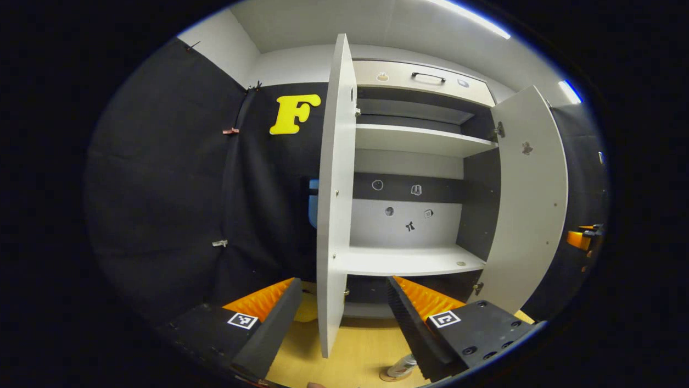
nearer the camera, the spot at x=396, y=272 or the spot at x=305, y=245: the spot at x=396, y=272
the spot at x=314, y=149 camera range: 36.5 in
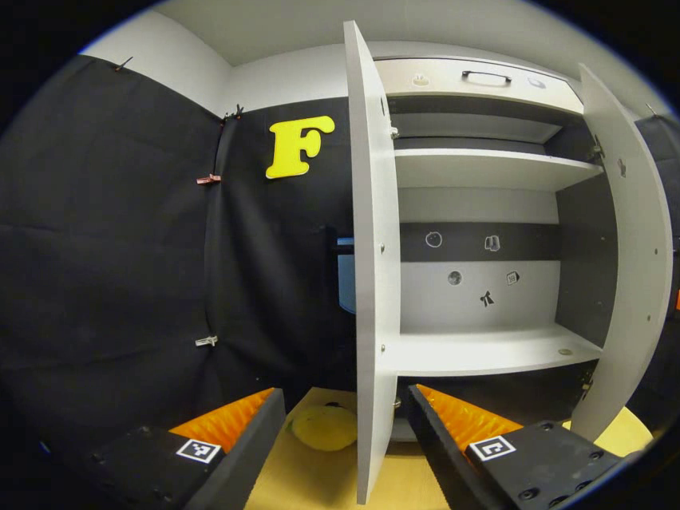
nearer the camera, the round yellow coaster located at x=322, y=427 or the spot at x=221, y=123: the round yellow coaster located at x=322, y=427
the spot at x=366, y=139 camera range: 7.1 in
